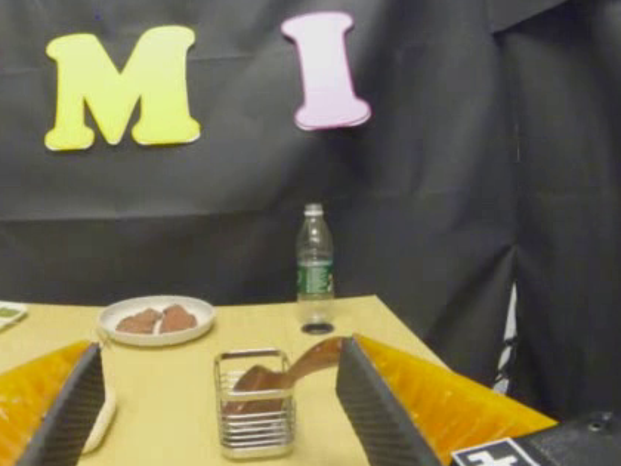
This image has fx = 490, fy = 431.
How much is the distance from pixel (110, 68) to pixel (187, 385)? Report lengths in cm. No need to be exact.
Roughly 76 cm.
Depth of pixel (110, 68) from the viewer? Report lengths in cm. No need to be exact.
Estimated at 90 cm.
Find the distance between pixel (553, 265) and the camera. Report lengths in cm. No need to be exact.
About 97 cm from the camera.
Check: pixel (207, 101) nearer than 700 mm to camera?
no
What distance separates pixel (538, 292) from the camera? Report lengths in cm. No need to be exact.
103 cm or so.
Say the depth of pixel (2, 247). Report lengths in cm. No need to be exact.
Estimated at 89 cm.
